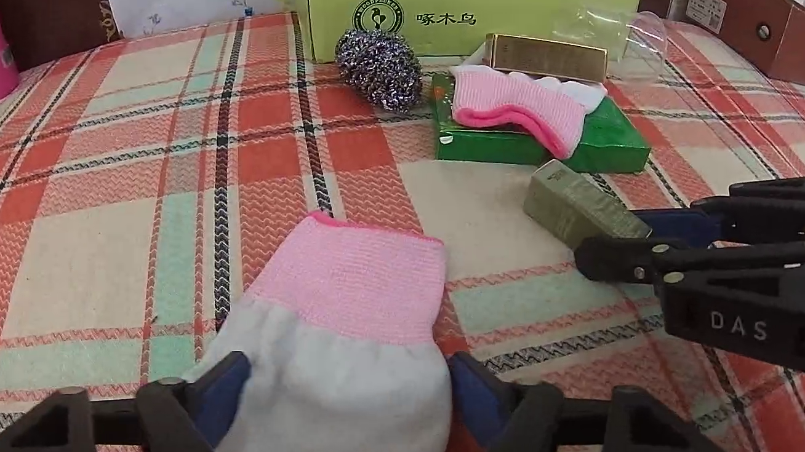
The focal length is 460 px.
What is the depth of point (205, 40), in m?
0.354
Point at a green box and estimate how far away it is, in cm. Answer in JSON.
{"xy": [613, 145], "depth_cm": 22.1}
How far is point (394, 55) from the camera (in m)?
0.247
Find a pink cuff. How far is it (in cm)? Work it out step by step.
Location: (356, 281)
Edges: (271, 259), (441, 299)
Apparent size = sqrt((441 - 271)^2 + (299 - 259)^2) = 175 px
Physical size: about 7.0 cm
Depth = focal length * physical size / apparent size = 460 * 7.0 / 175 = 18.4 cm
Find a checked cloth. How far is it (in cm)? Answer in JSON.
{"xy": [141, 176], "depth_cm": 23.6}
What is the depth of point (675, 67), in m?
0.345
